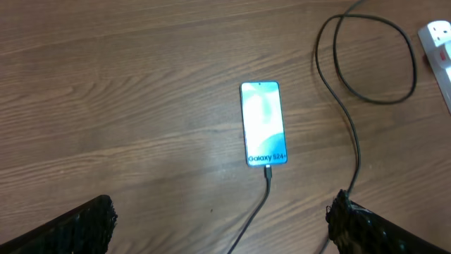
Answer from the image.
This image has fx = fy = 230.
### Which way is the phone at 261,94 from the fingertips, left or right, and how far? [cm] Use a full sentence.
To line the gripper up with the phone at 261,94, it needs to move 6.6 centimetres to the right.

### What's the along-axis gap between the gripper tips and the phone at 261,94? [cm] Use a full sentence.
Projected onto the approach axis, the distance from the fingertips to the phone at 261,94 comes to 34.6 centimetres.

